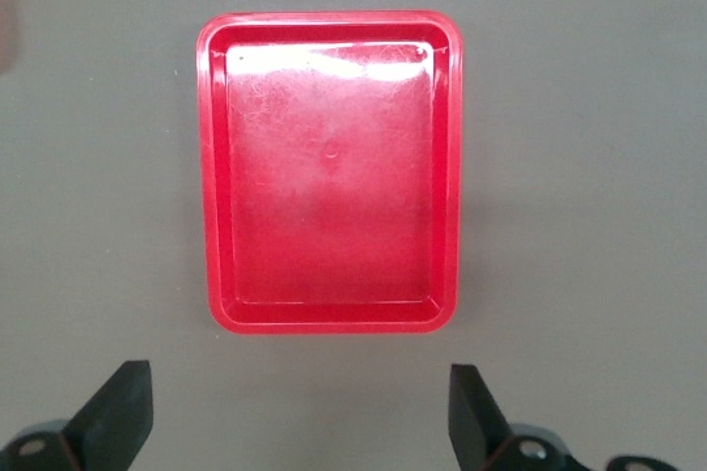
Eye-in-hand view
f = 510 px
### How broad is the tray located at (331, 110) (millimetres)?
Close to 261 mm.

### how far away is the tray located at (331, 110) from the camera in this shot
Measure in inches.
Depth: 21.1 in.

